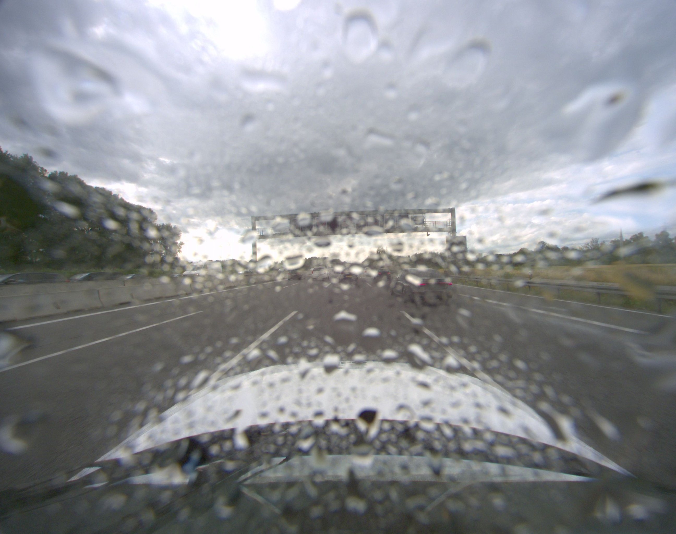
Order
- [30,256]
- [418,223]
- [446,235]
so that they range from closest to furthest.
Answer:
1. [446,235]
2. [418,223]
3. [30,256]

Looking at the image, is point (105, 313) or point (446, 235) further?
point (446, 235)

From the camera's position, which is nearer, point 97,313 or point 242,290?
point 97,313

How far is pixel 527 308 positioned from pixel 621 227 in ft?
30.5

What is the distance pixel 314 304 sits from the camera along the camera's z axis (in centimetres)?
1086

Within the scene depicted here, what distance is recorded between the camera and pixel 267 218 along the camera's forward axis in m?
33.8

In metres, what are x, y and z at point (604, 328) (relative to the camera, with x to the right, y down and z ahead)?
(6.37, 1.52, 6.15)

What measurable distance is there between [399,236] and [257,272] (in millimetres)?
19745

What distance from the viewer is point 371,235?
1329 inches

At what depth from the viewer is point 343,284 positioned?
21.7 m

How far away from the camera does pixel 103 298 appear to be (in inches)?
421

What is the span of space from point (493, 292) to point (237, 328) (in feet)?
48.9

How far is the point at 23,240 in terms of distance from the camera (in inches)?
3037

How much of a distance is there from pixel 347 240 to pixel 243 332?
27933mm

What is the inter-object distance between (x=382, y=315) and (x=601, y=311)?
7.37 m

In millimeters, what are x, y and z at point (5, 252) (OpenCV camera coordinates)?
(-93207, -3695, 69815)

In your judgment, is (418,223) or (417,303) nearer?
(417,303)

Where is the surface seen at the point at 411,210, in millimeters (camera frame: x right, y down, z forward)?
(9076, -7120, 33415)

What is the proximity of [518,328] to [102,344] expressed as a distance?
9.53m

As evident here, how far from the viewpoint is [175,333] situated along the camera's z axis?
6218 millimetres

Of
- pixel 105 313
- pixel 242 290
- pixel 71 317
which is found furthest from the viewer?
pixel 242 290

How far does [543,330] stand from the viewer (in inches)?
240

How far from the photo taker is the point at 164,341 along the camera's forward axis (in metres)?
5.48
